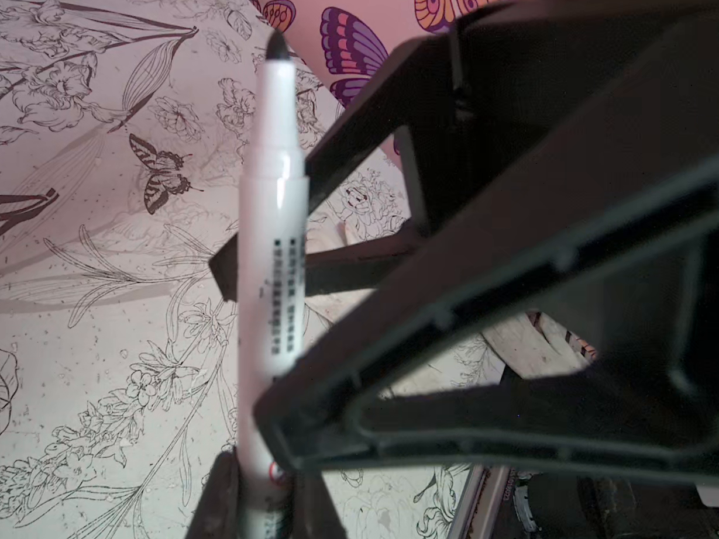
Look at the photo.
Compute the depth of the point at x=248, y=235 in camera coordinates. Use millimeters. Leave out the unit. 72
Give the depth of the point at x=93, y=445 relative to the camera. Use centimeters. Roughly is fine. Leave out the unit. 23
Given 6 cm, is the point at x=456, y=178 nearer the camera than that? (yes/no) No
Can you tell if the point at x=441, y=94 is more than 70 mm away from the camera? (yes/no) Yes
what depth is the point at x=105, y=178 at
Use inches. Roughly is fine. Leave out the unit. 12
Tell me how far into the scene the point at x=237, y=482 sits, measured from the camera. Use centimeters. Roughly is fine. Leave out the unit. 8
